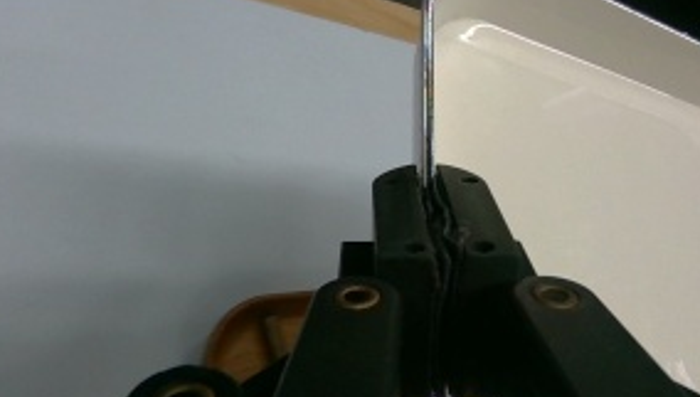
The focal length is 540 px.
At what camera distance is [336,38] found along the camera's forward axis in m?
0.400

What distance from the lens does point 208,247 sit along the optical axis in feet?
0.788

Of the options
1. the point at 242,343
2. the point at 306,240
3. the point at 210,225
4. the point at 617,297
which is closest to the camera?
the point at 617,297

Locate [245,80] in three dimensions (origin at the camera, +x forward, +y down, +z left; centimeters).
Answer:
(31.9, -7.0, 6.2)

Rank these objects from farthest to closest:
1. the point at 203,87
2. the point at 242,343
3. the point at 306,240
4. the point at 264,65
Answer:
the point at 264,65
the point at 203,87
the point at 306,240
the point at 242,343

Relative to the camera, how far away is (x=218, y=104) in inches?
11.66

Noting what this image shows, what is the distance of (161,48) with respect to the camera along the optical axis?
299mm

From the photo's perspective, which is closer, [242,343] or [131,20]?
[242,343]

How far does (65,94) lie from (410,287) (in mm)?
228

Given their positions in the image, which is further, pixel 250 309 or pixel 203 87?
pixel 203 87

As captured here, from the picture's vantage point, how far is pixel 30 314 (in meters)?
0.188

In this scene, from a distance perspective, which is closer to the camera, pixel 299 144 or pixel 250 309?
pixel 250 309

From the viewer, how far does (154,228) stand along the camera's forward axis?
232 millimetres

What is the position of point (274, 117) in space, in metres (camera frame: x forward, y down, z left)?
(0.313, -0.047, 0.043)

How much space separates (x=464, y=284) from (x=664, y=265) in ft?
0.477

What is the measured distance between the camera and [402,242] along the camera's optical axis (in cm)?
8.3

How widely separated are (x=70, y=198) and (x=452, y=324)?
191 mm

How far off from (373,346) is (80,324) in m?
0.166

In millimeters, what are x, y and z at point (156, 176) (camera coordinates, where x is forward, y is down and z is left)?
(249, -10, 88)

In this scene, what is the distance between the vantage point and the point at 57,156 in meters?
0.229

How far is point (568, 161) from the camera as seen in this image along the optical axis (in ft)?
0.615

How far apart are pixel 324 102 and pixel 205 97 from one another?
0.081 metres
